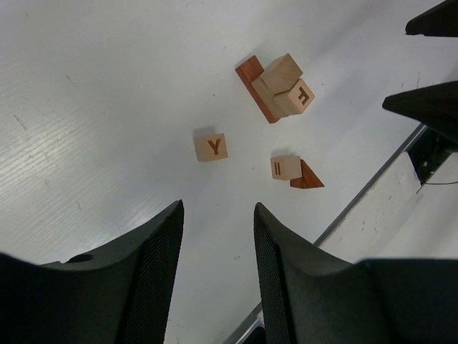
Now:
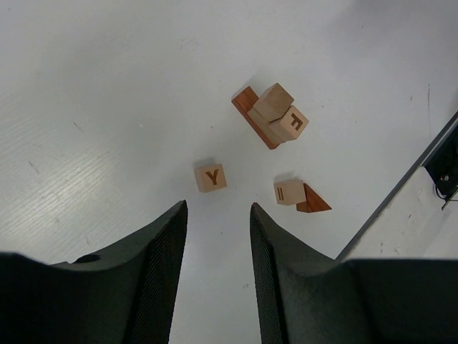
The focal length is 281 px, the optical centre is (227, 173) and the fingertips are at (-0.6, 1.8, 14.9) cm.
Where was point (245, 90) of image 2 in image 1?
[251, 59]
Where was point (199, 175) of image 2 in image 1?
[199, 144]
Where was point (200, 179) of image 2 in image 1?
[199, 148]
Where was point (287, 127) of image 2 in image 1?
[294, 100]
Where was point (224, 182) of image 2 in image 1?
[225, 152]
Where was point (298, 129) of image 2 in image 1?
[304, 103]
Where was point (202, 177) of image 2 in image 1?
[203, 147]
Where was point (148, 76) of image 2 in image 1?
[149, 33]
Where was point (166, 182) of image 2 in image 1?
[164, 149]
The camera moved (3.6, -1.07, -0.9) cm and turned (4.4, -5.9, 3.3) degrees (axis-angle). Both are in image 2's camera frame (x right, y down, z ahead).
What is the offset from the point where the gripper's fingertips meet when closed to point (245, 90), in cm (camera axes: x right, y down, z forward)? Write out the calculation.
Match in image 1: (251, 59)
Lens distortion: small
Corrected for the turn = (251, 59) rotated by (-4.4, 5.9, -3.3) degrees = (273, 80)
Disparity in x = 273 − 245 = 28 px
Pixels from centre = 273 − 227 = 46 px
Depth = (focal length × move right − pixels from centre × move ahead) / disparity = (281 × 3.6 − 46 × (-0.9)) / 28 = (1011.6 − (-41.4)) / 28 = 1053 / 28 = 37.6 cm
Right of the camera = (x − centre x) × depth / focal length = (245 − 227) × 37.6 / 281 = 2.4 cm
Down from the camera = (y − centre y) × depth / focal length = (90 − 173) × 37.6 / 281 = -11.1 cm
Offset = (right, down, depth) − fingertips = (2.4, -11.1, 37.6) − (-0.6, 1.8, 14.9) = (3.0, -12.9, 22.7) cm
Would the fingertips close on that exact spot? no
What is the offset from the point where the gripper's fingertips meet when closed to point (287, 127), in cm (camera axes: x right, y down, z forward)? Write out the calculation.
Match in image 1: (294, 100)
Lens distortion: small
Corrected for the turn = (294, 100) rotated by (-4.4, 5.9, -3.3) degrees = (320, 116)
Disparity in x = 320 − 287 = 33 px
Pixels from centre = 320 − 227 = 93 px
Depth = (focal length × move right − pixels from centre × move ahead) / disparity = (281 × 3.6 − 93 × (-0.9)) / 33 = (1011.6 − (-83.7)) / 33 = 1095.3 / 33 = 33.2 cm
Right of the camera = (x − centre x) × depth / focal length = (287 − 227) × 33.2 / 281 = 7.1 cm
Down from the camera = (y − centre y) × depth / focal length = (127 − 173) × 33.2 / 281 = -5.4 cm
Offset = (right, down, depth) − fingertips = (7.1, -5.4, 33.2) − (-0.6, 1.8, 14.9) = (7.7, -7.2, 18.3) cm
Would the fingertips close on that exact spot? no
